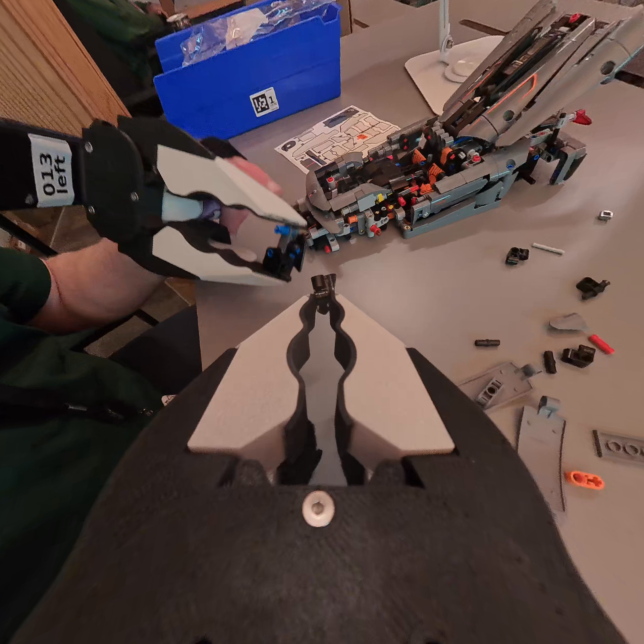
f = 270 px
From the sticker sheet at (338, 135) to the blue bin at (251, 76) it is 0.155 m.
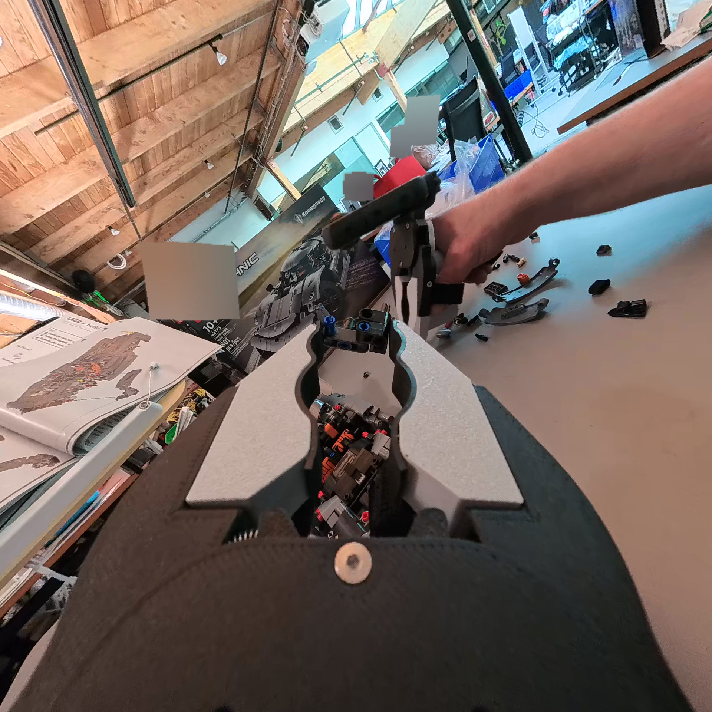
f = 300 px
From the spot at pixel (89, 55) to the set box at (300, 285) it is 3.874 m.
